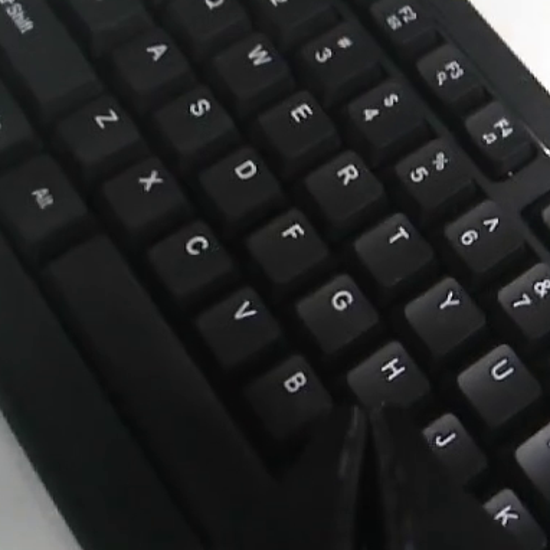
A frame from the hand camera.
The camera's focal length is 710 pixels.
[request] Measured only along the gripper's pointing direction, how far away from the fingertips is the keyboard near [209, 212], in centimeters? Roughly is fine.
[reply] Approximately 6 centimeters
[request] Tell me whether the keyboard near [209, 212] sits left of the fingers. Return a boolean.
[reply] True
